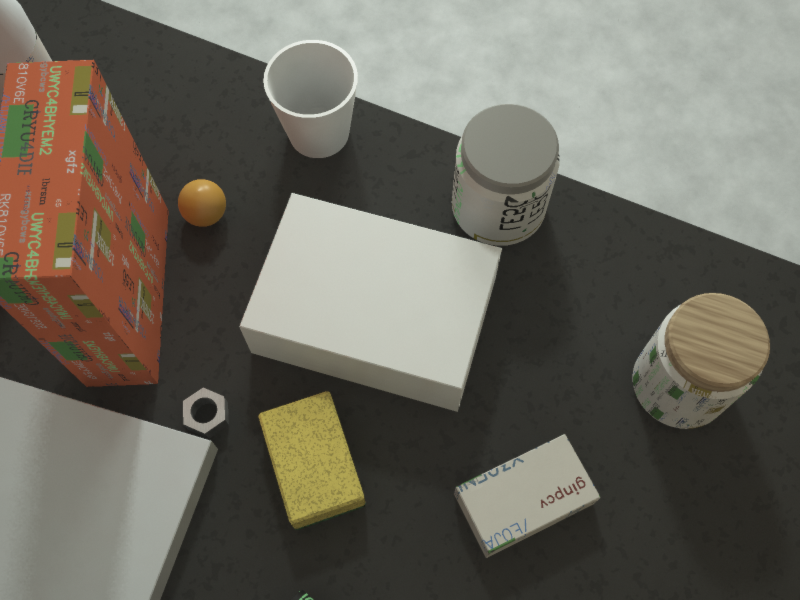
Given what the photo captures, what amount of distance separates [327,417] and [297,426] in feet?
0.077

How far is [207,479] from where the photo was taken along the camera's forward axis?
0.711 metres

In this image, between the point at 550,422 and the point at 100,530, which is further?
the point at 550,422

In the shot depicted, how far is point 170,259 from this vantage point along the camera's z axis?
78.4 cm

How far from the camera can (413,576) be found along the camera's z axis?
0.682 m

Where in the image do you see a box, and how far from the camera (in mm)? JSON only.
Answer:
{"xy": [526, 495], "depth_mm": 676}

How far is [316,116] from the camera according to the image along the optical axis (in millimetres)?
744

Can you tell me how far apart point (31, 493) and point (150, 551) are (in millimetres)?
101

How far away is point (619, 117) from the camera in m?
1.638

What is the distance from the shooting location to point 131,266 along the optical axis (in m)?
0.678

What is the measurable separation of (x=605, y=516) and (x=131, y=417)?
367 mm

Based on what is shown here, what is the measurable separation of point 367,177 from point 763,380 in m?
0.370

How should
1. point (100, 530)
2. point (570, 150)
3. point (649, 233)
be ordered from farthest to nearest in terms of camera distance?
point (570, 150) > point (649, 233) > point (100, 530)

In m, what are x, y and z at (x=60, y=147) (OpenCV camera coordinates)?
(-0.214, -0.096, 0.582)

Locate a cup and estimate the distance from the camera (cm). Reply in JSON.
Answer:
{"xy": [311, 91], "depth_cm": 82.0}

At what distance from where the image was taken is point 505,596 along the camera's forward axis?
2.218ft

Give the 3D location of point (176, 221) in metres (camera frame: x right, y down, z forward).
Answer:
(-0.193, -0.068, 0.798)

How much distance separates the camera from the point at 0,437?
2.284 ft

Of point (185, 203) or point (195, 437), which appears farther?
point (185, 203)
